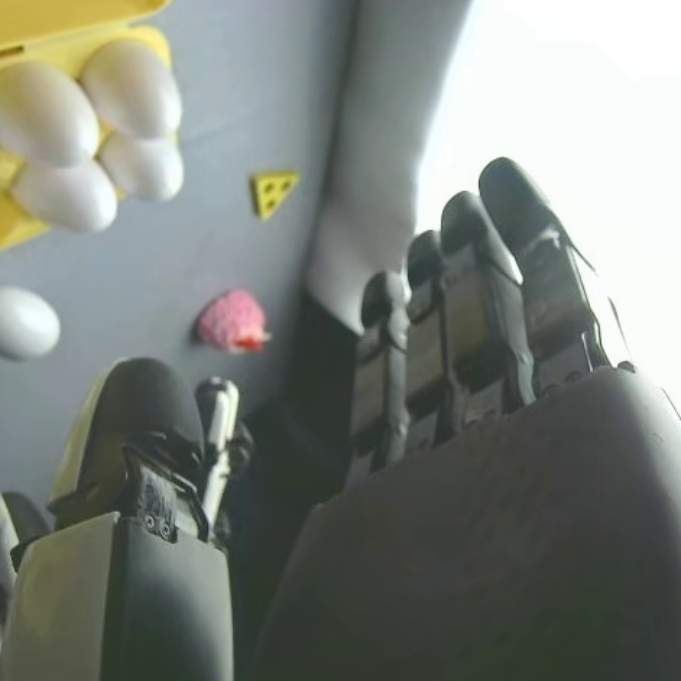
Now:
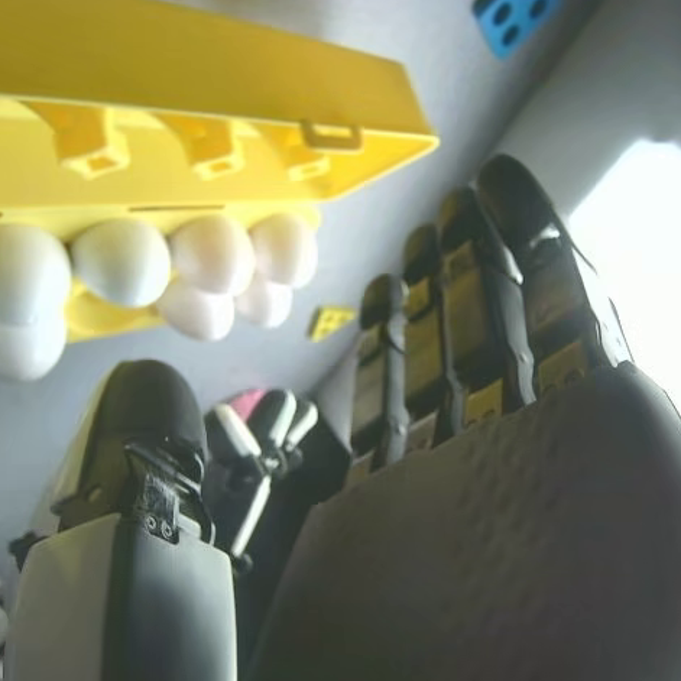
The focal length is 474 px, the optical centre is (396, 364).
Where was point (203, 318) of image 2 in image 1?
[77, 204]
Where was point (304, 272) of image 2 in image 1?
[171, 114]
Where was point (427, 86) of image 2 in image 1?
out of view
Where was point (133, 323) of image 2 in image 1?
[14, 232]
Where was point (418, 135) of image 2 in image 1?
out of view
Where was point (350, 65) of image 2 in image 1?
out of view
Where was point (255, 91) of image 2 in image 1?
out of view
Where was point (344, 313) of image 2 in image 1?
[286, 177]
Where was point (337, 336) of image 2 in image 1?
[291, 208]
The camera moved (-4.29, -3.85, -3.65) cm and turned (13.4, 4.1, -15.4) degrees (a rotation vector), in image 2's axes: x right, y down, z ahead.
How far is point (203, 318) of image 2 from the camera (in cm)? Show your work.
In image 1: (77, 204)
Lens distortion: small
With the camera's turn undone = (77, 204) rotated by (-13.4, -4.1, 15.4) degrees = (90, 235)
Parallax in x = 90 - 203 = -113 px
Pixels from centre = 90 - 396 = -306 px
Depth = (focal length * move right - pixels from centre * move ahead) / parallax = (474 * (-4.29) - (-306) * (-3.65)) / (-113) = (-2033.46 - 1116.9) / (-113) = -3150.36 / (-113) = 27.9 cm
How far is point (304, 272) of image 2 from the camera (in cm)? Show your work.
In image 1: (171, 114)
Lens distortion: small
With the camera's turn undone = (171, 114) rotated by (-13.4, -4.1, 15.4) degrees = (210, 186)
Parallax in x = 210 - 304 = -94 px
Pixels from centre = 210 - 396 = -186 px
Depth = (focal length * move right - pixels from centre * move ahead) / parallax = (474 * (-4.29) - (-186) * (-3.65)) / (-94) = (-2033.46 - 678.9) / (-94) = -2712.36 / (-94) = 28.9 cm
